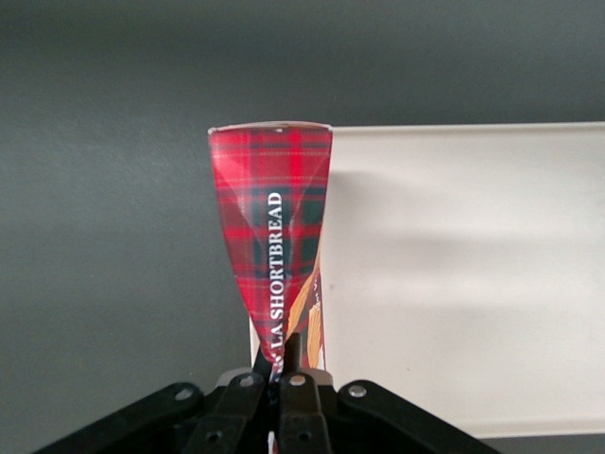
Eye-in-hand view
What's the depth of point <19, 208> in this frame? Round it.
The camera is 12 inches from point <19, 208>.
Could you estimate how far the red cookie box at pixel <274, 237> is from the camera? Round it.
Somewhere near 5 inches.
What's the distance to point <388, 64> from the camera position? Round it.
12 inches from the camera.
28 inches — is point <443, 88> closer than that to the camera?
Yes
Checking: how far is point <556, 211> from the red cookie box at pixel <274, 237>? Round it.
Approximately 12 inches.
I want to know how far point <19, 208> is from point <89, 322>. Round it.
Just about 4 inches.
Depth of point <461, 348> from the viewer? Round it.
13 inches or so.
